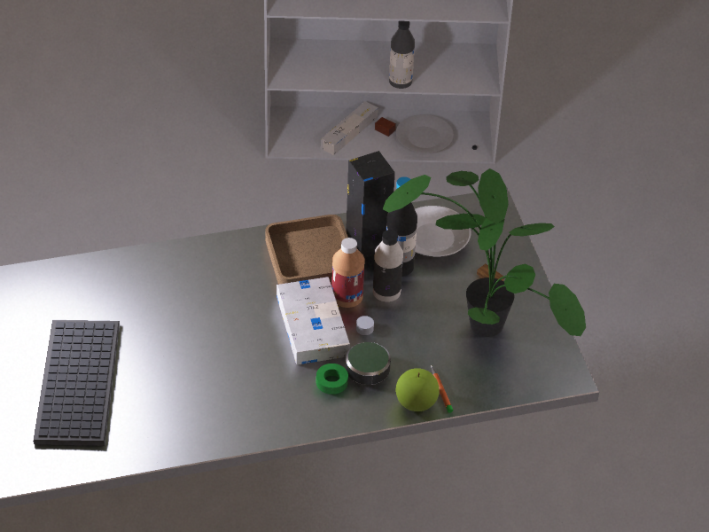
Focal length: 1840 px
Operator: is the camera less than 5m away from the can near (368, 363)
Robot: yep
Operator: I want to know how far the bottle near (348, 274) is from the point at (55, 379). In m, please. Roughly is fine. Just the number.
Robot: 0.6
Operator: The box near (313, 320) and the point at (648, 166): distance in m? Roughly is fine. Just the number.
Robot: 1.8
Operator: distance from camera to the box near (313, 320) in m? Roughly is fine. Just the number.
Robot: 3.5
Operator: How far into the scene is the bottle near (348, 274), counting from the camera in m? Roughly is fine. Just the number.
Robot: 3.6
